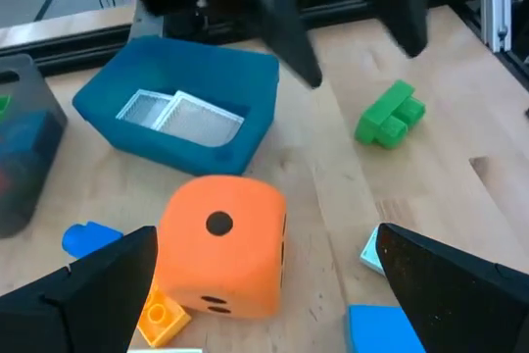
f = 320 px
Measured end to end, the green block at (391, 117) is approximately 6.2 centimetres.
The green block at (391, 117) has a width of 4.1 centimetres.
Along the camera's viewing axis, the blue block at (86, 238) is 26.5 centimetres out.
